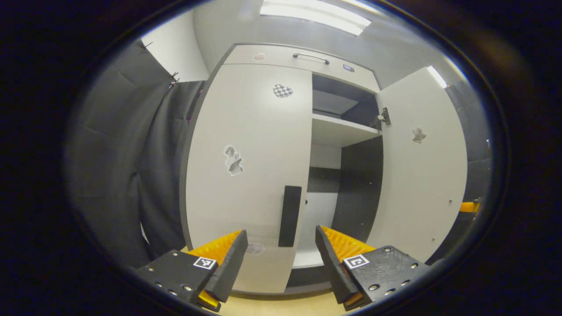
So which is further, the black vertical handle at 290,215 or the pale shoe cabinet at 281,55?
The more distant is the pale shoe cabinet.
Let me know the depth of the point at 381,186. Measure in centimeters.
About 35.1 cm.
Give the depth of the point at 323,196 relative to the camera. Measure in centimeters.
Approximately 64.8 cm.
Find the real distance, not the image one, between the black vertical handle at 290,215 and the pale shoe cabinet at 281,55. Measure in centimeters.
I get 52.1 cm.
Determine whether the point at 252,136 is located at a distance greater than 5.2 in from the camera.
yes
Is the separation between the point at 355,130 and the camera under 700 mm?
yes
